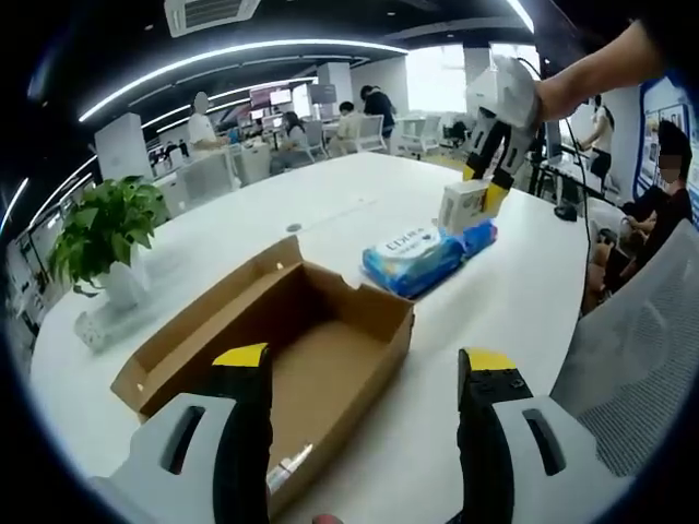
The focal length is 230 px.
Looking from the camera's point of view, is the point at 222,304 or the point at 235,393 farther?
the point at 222,304

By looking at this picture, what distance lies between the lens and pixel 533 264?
361mm

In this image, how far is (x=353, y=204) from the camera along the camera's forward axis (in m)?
0.638

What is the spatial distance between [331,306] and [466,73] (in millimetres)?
5646

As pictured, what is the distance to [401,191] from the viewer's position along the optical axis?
2.254ft

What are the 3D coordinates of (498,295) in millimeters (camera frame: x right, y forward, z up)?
(222, 319, -67)

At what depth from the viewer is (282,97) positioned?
2.820m

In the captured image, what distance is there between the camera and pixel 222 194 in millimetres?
1583

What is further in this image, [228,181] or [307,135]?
[307,135]

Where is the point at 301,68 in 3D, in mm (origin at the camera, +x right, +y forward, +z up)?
(-1672, 5000, 5387)

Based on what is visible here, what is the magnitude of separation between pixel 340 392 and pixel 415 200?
0.533m

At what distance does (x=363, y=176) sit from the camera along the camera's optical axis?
0.853 metres

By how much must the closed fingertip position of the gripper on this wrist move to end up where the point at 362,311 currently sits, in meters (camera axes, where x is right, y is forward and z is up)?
(0.006, 0.148, -0.019)

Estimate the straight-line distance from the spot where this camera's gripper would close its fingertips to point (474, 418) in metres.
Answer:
0.079

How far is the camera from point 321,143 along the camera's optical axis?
9.908 ft

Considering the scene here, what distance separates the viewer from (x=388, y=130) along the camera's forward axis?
10.821ft

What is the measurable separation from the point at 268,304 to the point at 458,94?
561.6cm

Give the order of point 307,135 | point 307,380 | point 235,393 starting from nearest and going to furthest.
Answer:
point 235,393, point 307,380, point 307,135

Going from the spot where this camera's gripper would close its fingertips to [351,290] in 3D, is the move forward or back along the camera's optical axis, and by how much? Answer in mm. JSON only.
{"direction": "forward", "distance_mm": 138}

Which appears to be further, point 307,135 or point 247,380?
point 307,135

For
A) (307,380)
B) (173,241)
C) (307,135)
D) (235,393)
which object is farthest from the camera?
(307,135)

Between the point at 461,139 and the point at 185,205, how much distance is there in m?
4.659

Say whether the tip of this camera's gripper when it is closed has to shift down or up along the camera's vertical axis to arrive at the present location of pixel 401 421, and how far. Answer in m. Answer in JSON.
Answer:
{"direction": "down", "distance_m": 0.127}

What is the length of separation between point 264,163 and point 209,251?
274.6cm

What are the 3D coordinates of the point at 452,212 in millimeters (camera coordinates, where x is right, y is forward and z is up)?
(113, 262, 50)

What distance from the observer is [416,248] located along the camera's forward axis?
33.2 centimetres
